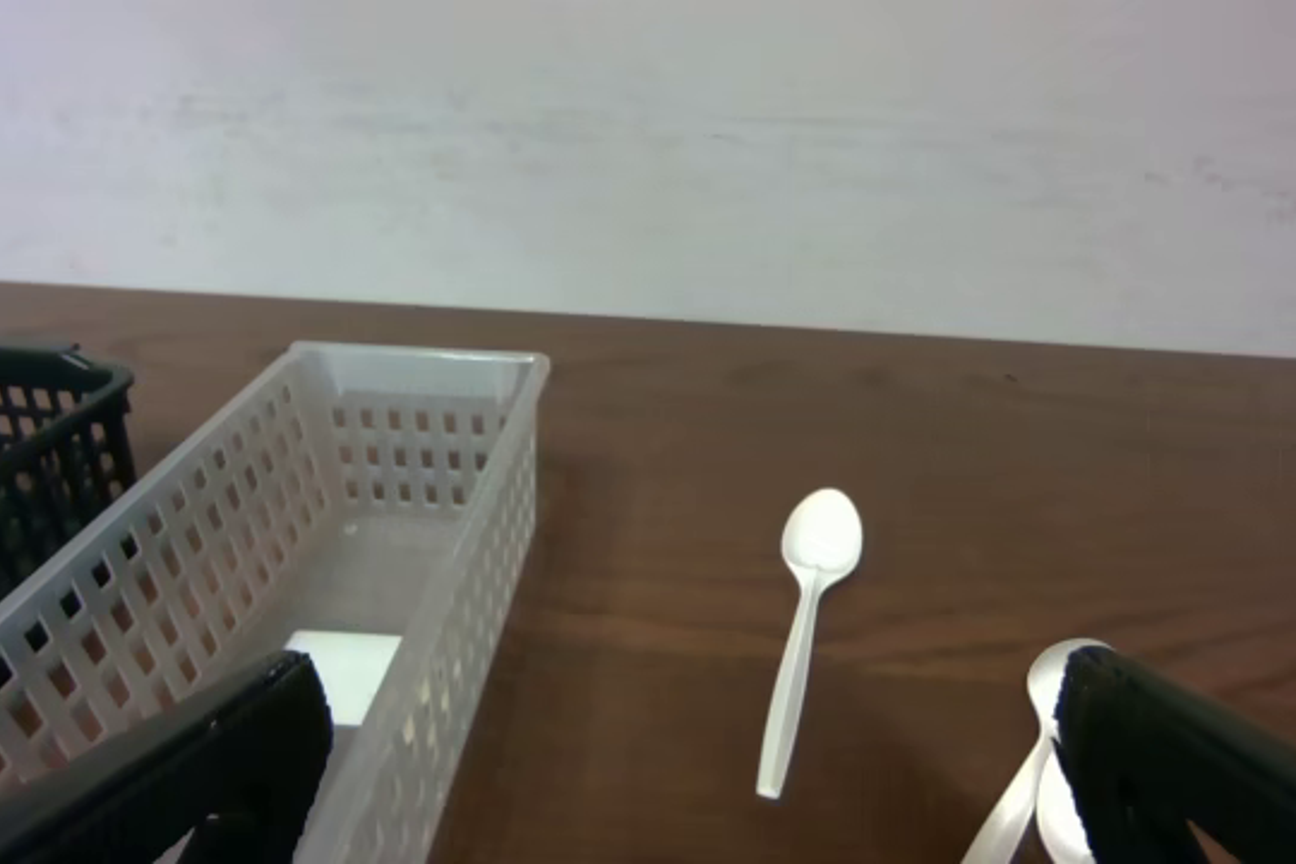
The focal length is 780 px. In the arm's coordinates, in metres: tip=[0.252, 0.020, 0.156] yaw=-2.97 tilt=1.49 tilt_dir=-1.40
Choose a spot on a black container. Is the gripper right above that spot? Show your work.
Black container: pixel (25, 464)
Going straight down, the gripper lands: below the image
Error right in the image ≈ -0.251 m
Error up in the image ≈ 0.186 m
Image right, in the arm's axes = (cos(yaw), sin(yaw)) = (cos(-2.97), sin(-2.97)) = (-0.985, -0.171)
Image up, in the arm's axes = (-sin(yaw), cos(yaw)) = (0.171, -0.985)
Move = error right * image right + error up * image up = -0.251 * (-0.985, -0.171) + 0.186 * (0.171, -0.985) = (0.279, -0.140) m
New position = tip + move = (0.252, 0.020) + (0.279, -0.140) = (0.531, -0.120) m
Distance to move = sqrt(0.279^2 + (-0.140)^2) = 0.312 m
Lined up (within 0.02 m)? 0.312 >= 0.02, so no
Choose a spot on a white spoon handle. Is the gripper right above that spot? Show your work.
White spoon handle: pixel (783, 723)
Going straight down, the gripper lands: below the image
Error right in the image ≈ 0.041 m
Error up in the image ≈ 0.137 m
Image right, in the arm's axes = (cos(yaw), sin(yaw)) = (cos(-2.97), sin(-2.97)) = (-0.985, -0.171)
Image up, in the arm's axes = (-sin(yaw), cos(yaw)) = (0.171, -0.985)
Move = error right * image right + error up * image up = 0.041 * (-0.985, -0.171) + 0.137 * (0.171, -0.985) = (-0.017, -0.142) m
New position = tip + move = (0.252, 0.020) + (-0.017, -0.142) = (0.235, -0.122) m
Distance to move = sqrt((-0.017)^2 + (-0.142)^2) = 0.143 m
Lined up (within 0.02 m)? 0.143 >= 0.02, so no
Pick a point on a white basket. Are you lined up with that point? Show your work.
White basket: pixel (334, 514)
Going straight down, the gripper lands: below the image
Error right in the image ≈ -0.165 m
Error up in the image ≈ 0.240 m
Image right, in the arm's axes = (cos(yaw), sin(yaw)) = (cos(-2.97), sin(-2.97)) = (-0.985, -0.171)
Image up, in the arm's axes = (-sin(yaw), cos(yaw)) = (0.171, -0.985)
Move = error right * image right + error up * image up = -0.165 * (-0.985, -0.171) + 0.240 * (0.171, -0.985) = (0.204, -0.208) m
New position = tip + move = (0.252, 0.020) + (0.204, -0.208) = (0.456, -0.188) m
Distance to move = sqrt(0.204^2 + (-0.208)^2) = 0.291 m
Lined up (within 0.02 m)? 0.291 >= 0.02, so no
